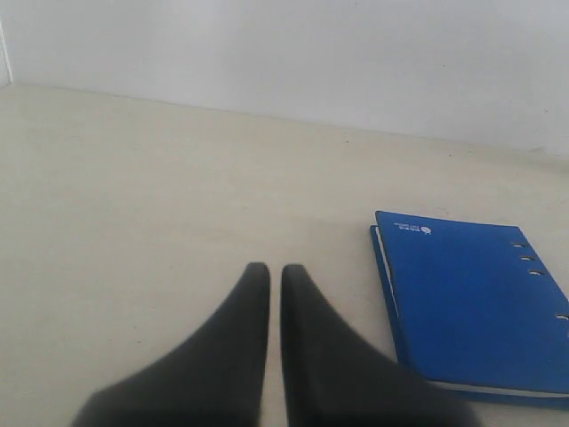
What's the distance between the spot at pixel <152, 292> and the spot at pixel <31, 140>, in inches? Approximately 12.1 inches
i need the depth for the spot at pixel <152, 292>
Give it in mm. Approximately 357 millimetres
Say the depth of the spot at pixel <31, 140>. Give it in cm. Approximately 54.1 centimetres
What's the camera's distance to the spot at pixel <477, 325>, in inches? Approximately 13.4 inches
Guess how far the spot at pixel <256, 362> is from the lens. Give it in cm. Approximately 6.7 centimetres
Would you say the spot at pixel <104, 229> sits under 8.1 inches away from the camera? Nope
